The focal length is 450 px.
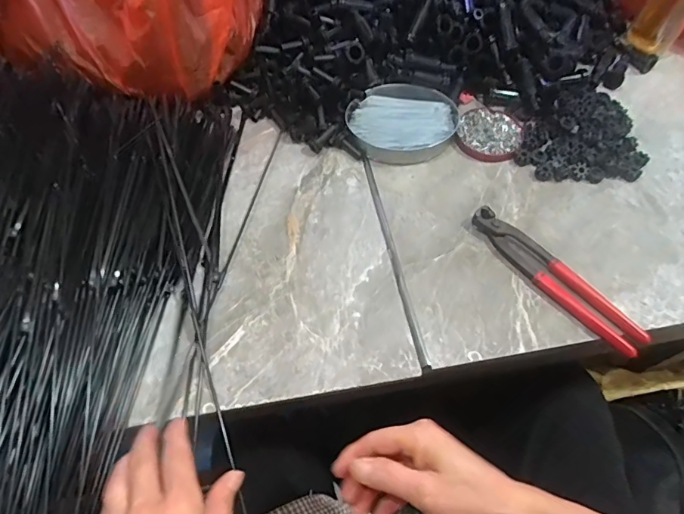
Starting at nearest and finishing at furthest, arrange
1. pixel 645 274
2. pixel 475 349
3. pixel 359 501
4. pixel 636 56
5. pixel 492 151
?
pixel 359 501, pixel 475 349, pixel 645 274, pixel 492 151, pixel 636 56

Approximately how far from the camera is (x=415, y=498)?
0.322 meters

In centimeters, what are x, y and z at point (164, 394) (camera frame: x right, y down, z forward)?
(-15.5, 12.0, 38.8)

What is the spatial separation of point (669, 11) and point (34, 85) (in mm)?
811

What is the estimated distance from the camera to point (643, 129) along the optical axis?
0.562 m

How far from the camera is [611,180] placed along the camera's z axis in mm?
529

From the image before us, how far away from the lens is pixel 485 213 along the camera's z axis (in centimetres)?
48.0

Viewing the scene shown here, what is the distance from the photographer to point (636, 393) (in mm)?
629

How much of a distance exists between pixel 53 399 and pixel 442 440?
310 millimetres

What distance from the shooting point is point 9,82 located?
1.533 feet

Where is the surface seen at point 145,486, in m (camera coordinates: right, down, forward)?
(-0.133, 0.155, 0.298)

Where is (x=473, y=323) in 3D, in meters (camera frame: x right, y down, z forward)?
(0.128, 0.065, 0.436)

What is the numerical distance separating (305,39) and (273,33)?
0.045 metres

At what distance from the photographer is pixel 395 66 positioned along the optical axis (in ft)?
1.877

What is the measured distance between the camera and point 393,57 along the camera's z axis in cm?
57.7

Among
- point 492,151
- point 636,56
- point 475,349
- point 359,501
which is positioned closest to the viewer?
point 359,501

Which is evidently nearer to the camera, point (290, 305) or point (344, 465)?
point (344, 465)

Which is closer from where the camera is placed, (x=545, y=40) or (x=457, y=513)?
(x=457, y=513)

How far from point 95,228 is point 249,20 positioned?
1.087 ft

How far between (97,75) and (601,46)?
25.36 inches

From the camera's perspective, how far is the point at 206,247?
1.485ft

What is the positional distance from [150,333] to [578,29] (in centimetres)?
66.7

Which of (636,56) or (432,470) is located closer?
(432,470)
